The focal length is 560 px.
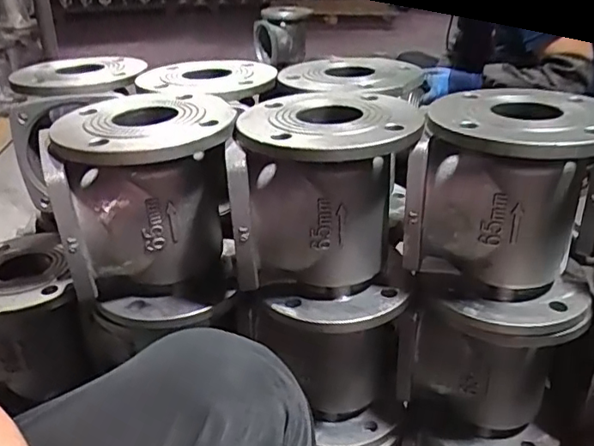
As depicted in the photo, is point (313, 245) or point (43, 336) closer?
point (313, 245)

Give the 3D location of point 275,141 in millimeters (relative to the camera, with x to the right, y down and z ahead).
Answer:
(-20, -76, 514)

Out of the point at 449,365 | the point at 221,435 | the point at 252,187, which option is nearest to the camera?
the point at 221,435

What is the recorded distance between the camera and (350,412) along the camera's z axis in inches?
27.90

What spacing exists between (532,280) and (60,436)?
0.46 metres

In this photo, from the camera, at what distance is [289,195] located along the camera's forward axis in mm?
547

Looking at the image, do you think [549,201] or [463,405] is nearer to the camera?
[549,201]

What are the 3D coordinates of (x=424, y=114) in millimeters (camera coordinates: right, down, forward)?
(131, -111, 570)

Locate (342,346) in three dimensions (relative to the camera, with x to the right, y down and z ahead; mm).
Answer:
(51, 138, 617)

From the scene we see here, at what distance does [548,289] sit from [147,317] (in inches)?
17.03

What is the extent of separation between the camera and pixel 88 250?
21.54 inches

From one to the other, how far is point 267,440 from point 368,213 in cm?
26.2

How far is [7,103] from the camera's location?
8.033ft

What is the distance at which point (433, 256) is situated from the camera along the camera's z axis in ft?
2.10

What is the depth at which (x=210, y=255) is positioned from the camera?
2.125 ft

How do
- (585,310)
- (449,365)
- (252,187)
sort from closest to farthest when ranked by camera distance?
(252,187) < (585,310) < (449,365)

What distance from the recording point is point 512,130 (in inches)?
21.67

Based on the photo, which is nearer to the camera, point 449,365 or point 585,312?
point 585,312

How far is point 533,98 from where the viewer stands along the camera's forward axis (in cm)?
63.4

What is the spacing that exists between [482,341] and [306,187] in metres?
0.26

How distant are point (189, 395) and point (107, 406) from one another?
0.178 ft

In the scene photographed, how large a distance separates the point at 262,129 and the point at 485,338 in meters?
0.32

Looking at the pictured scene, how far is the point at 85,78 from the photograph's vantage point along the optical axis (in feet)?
2.53
